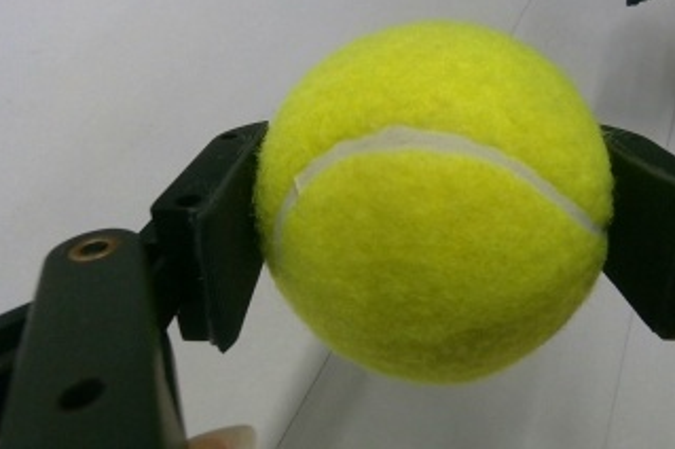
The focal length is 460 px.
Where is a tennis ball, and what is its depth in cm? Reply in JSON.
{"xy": [434, 183], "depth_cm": 5.5}
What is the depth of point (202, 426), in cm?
13.4
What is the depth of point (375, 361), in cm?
6.9
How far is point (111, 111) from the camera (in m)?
0.186
